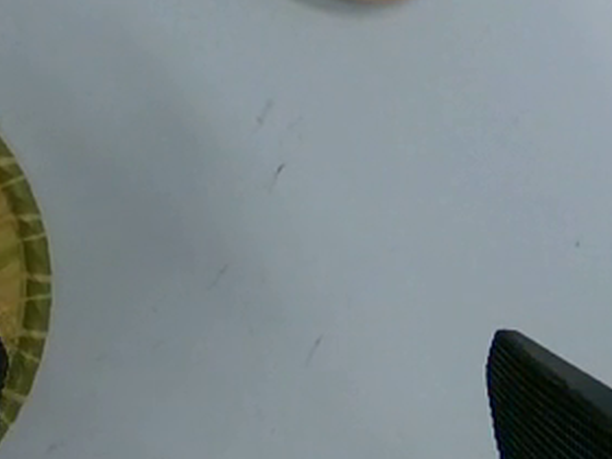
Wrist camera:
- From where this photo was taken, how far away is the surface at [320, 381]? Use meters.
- 0.415 meters
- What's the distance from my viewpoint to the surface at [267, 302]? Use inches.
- 15.6 inches
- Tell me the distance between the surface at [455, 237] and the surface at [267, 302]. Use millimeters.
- 126 millimeters
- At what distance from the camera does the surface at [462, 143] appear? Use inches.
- 18.6 inches
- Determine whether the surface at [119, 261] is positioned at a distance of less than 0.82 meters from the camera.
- yes
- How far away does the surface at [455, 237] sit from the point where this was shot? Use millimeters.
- 469 millimeters
